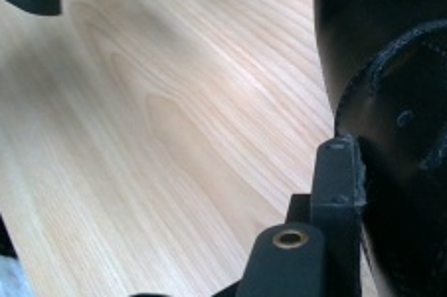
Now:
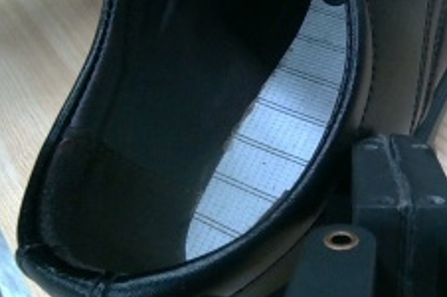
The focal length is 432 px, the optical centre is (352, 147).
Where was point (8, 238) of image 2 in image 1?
[27, 277]
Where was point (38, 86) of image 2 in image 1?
[59, 144]
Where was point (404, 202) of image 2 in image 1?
moved
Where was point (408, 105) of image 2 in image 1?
hidden
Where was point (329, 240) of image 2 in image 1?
on the gripper
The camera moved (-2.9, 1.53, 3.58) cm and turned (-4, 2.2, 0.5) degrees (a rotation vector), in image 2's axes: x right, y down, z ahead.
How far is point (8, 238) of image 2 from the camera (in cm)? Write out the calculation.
Match in image 1: (27, 277)
Lens distortion: too large to triangulate
Estimated depth ≈ 21.9 cm
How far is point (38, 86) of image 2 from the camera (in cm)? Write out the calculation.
Match in image 1: (59, 144)
Lens distortion: small
With the camera's turn undone = (59, 144) rotated by (4, -2.2, -0.5) degrees = (33, 116)
Parallax in y = 116 - 86 = 30 px
Pixels from centre = 116 - 147 = -31 px
Depth = (focal length × move down - pixels from centre × move ahead) / parallax = (432 × 1.53 - (-31) × 3.58) / 30 = (660.96 - (-110.98)) / 30 = 771.94 / 30 = 25.7 cm
